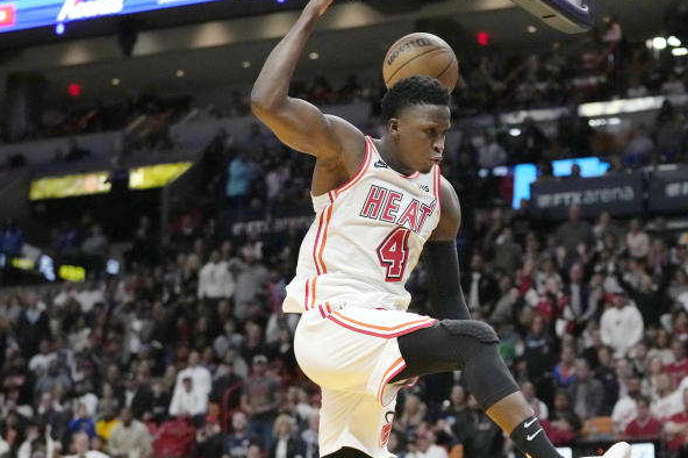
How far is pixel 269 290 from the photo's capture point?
76.4 ft

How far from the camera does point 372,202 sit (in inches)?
255

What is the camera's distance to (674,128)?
81.0 ft

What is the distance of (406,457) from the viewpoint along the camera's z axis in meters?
16.4

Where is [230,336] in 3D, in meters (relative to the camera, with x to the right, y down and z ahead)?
(-1.60, 1.52, 21.90)

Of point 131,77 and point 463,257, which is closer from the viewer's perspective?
point 463,257

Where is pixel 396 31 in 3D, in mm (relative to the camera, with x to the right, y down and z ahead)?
(1041, -3869, 30482)

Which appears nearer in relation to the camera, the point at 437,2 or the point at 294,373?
the point at 294,373

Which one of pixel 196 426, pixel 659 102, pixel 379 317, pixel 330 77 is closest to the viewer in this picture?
pixel 379 317

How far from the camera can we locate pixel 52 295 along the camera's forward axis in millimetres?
27081

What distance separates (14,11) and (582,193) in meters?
12.0

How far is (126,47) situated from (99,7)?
1.82 m

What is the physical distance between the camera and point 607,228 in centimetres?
2144

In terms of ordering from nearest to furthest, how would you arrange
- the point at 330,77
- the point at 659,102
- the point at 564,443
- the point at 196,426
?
the point at 564,443 < the point at 196,426 < the point at 659,102 < the point at 330,77

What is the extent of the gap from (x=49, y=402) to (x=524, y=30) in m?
13.1

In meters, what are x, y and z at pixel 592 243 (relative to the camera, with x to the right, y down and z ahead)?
(3.44, 0.20, 21.36)

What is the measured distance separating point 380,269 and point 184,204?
24354 mm

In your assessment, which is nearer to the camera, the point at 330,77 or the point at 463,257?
the point at 463,257

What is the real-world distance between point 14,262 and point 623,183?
43.5ft

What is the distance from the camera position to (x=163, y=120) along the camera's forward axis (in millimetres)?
33720

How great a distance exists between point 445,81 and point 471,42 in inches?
948

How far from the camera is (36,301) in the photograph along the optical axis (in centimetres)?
2569

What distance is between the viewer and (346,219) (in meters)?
6.48
